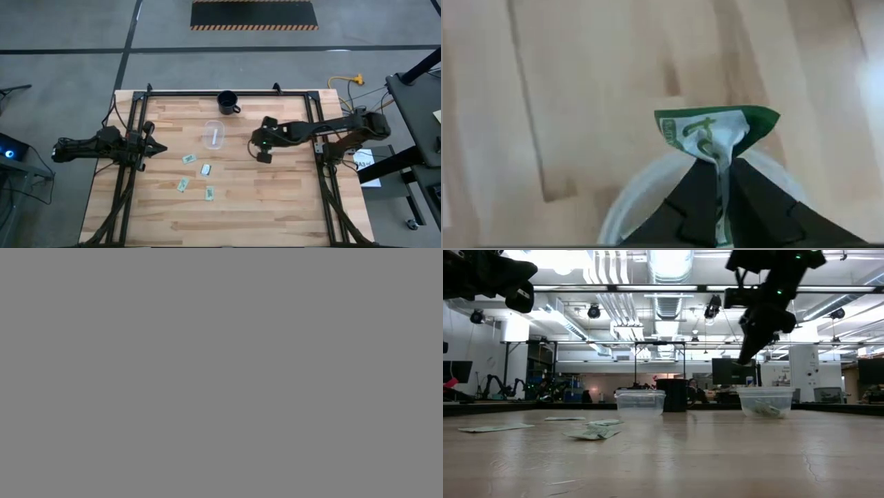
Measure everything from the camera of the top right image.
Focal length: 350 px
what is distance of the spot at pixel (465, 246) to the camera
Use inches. 7.3 in
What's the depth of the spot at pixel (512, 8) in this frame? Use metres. 0.201 m
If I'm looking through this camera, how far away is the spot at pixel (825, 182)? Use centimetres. 22.7 cm
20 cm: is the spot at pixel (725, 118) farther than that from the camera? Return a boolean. false
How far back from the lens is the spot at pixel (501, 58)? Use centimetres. 19.7 cm
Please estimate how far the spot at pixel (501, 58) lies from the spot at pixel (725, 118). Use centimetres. 14.3 cm
